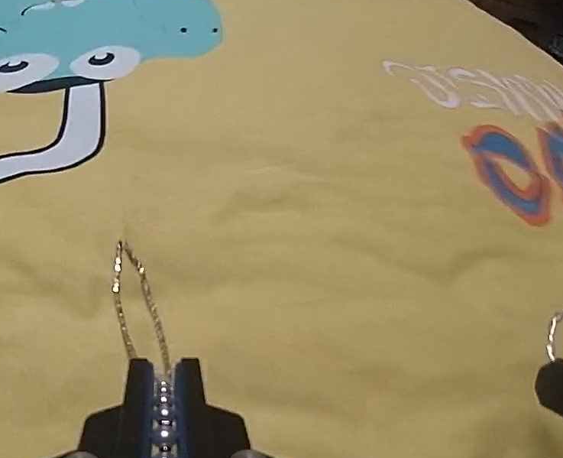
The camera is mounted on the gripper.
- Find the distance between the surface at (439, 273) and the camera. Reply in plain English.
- I'd say 269mm.
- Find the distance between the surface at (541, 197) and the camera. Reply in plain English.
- I'd say 343mm.
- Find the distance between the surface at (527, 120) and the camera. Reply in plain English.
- I'd say 433mm.
